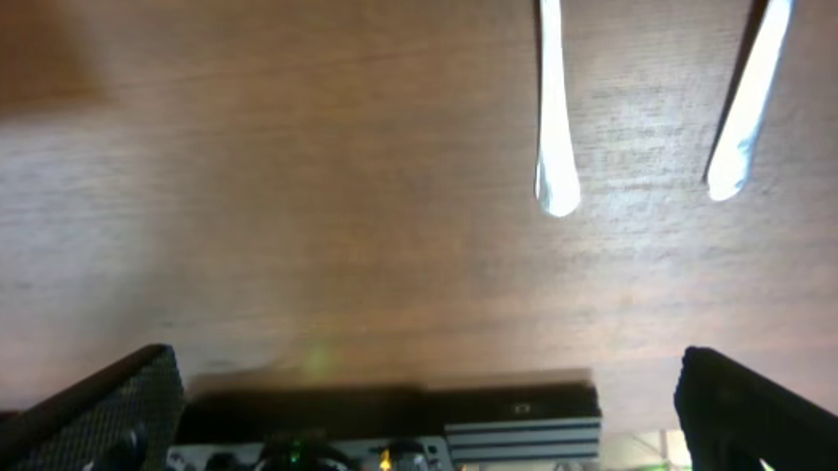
Does the silver utensil at pixel [564, 199] lie closer than 30cm to the tips of the claw? Reply YES or NO.
YES.
